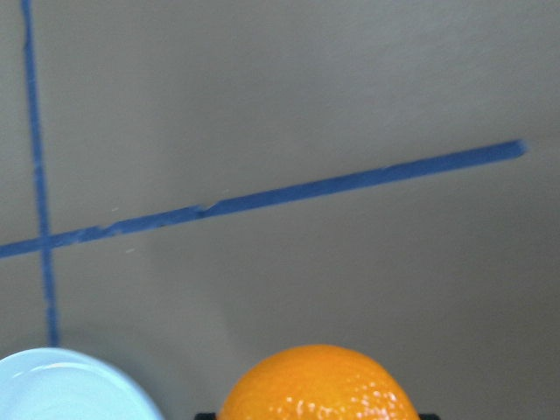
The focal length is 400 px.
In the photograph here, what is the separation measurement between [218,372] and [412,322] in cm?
12.4

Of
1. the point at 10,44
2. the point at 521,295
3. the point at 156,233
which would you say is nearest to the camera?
the point at 521,295

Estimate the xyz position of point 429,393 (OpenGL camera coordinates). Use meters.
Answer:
(0.083, -0.103, -0.226)

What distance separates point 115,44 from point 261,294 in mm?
217

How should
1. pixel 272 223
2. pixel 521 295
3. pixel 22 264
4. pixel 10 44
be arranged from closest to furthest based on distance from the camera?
pixel 521 295, pixel 272 223, pixel 22 264, pixel 10 44

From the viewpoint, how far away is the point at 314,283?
9.79 inches

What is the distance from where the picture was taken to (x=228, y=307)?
0.261 meters

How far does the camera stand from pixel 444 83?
0.791 feet

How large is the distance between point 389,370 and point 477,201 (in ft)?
0.356

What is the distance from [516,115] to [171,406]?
0.902 feet

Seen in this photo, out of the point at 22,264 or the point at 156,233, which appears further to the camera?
the point at 22,264

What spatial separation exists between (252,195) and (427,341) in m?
0.137

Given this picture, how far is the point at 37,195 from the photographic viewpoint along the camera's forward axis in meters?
0.309

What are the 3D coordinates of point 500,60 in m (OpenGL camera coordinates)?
(0.127, 0.086, -0.234)

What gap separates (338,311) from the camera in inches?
9.58

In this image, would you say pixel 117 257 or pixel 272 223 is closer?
pixel 272 223

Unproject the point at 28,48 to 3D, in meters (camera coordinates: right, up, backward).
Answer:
(-0.206, 0.130, -0.328)

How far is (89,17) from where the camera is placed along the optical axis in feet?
1.032

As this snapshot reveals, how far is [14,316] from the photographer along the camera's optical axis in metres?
0.302

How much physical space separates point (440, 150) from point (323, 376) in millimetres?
152

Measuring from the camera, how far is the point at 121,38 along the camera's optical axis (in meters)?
0.305

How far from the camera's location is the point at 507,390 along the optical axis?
216mm
